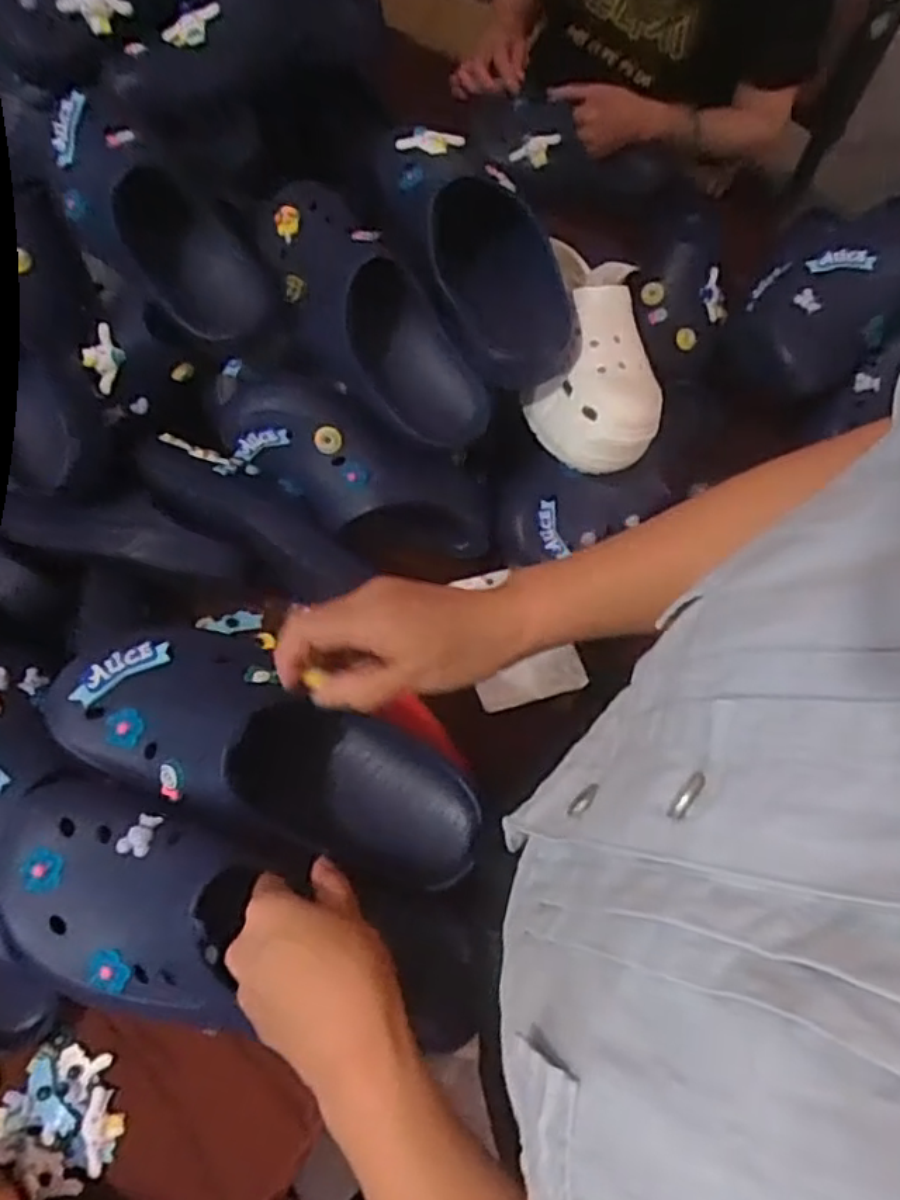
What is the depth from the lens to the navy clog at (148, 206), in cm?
70.6
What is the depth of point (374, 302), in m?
0.683
